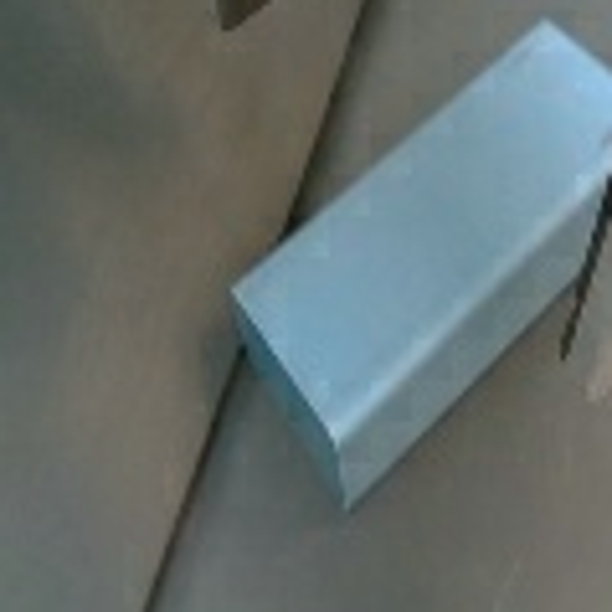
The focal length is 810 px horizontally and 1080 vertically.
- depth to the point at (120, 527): 0.169 m
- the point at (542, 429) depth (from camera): 0.183 m
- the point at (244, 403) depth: 0.198 m
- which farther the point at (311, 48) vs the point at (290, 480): the point at (311, 48)
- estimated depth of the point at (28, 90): 0.173 m
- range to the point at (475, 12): 0.252 m
